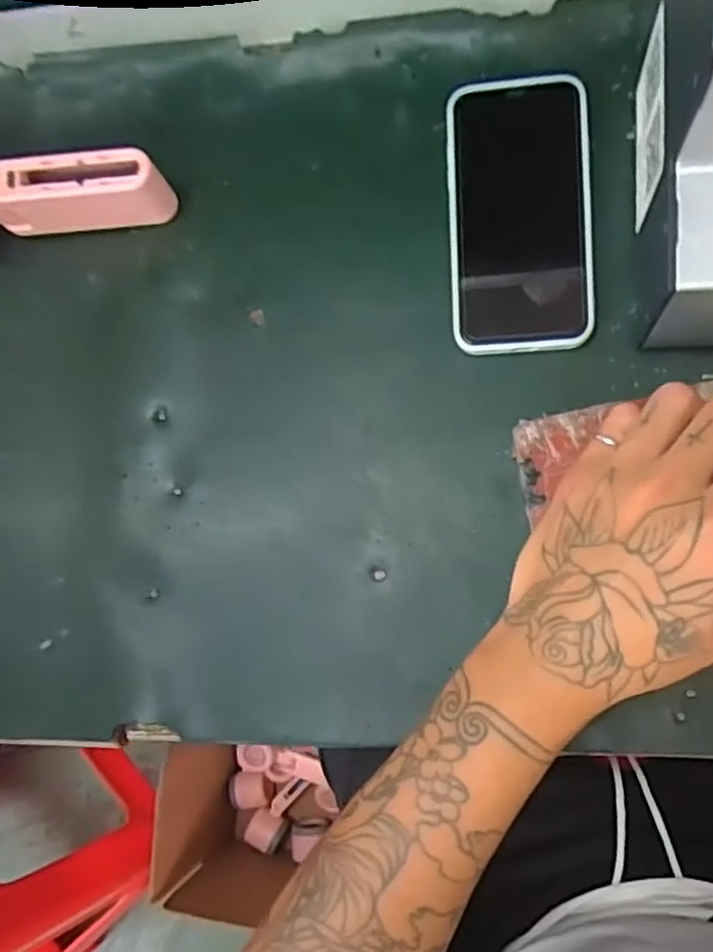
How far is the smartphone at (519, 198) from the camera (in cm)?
37.8
